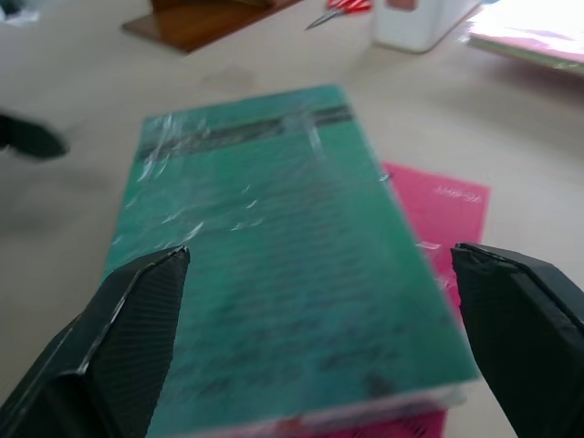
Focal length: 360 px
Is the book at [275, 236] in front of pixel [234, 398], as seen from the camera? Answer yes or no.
No.
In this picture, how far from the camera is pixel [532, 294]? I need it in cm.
Close to 6.8 cm.
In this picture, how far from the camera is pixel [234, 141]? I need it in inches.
Close to 8.0 in.
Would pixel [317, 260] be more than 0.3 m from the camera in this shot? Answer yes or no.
No.
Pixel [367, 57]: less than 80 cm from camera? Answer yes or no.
Yes.
